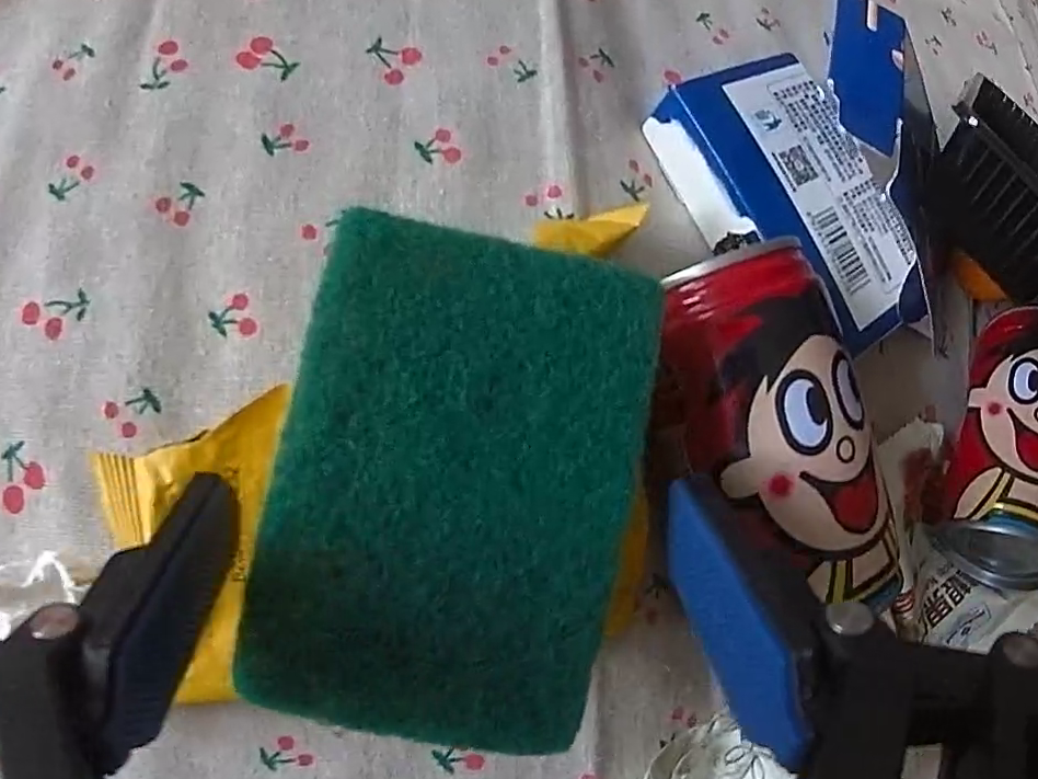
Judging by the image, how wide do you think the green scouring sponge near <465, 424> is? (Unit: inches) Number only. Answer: 2.2
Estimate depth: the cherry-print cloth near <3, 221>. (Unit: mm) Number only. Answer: 151
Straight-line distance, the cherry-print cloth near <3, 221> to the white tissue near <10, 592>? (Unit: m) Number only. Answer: 0.096
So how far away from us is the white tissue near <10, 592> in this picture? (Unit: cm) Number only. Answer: 11.0
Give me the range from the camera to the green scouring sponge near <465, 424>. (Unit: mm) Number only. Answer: 105
